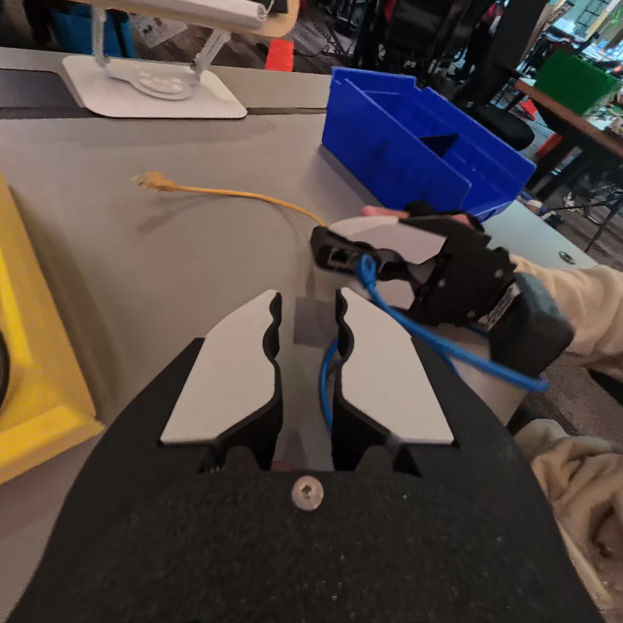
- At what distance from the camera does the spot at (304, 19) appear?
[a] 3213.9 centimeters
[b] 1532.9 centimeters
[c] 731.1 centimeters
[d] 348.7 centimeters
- d
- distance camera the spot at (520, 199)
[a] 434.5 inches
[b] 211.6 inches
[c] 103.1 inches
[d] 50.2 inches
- d
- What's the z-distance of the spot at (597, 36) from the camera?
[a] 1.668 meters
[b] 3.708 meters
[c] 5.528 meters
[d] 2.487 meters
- b
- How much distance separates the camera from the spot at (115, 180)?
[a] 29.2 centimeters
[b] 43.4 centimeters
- a
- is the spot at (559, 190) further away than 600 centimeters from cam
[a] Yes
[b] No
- b
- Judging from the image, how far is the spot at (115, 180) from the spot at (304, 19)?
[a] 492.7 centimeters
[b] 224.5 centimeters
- a
